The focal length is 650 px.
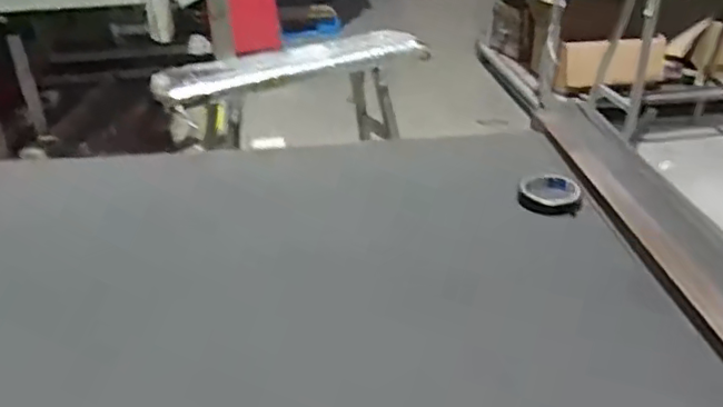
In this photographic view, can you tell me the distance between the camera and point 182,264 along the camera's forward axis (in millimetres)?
593

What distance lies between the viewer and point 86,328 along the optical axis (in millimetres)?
526

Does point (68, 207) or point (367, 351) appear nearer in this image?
point (68, 207)

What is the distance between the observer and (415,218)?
0.702m

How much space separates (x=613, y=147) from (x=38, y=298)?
91.7 centimetres

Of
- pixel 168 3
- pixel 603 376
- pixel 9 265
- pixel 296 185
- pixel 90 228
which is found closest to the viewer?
pixel 9 265

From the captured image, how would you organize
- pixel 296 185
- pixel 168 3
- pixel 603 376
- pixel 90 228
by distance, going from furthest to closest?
pixel 168 3 > pixel 296 185 > pixel 603 376 > pixel 90 228

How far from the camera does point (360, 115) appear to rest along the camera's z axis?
1.990m

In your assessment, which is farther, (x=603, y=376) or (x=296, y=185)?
(x=296, y=185)

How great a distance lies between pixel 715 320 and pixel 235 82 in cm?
119.0

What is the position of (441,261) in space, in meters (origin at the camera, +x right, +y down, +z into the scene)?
(0.084, 0.061, 0.688)

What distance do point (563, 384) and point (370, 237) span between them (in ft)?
0.774

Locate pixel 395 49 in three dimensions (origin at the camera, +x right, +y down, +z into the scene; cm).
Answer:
(9.2, -41.9, 177.7)

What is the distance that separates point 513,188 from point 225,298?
49.3cm

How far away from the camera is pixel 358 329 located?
2.158 feet

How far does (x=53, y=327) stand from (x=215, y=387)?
0.154 m

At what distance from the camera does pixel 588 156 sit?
40.88 inches

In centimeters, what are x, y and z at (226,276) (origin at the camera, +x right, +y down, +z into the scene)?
(-12.7, 6.9, 61.6)

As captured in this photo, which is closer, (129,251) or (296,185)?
(129,251)

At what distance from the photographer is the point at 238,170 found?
638 mm

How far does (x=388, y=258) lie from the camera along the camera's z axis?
68.3 centimetres

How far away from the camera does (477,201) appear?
71.3cm

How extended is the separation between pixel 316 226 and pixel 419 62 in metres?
1.238
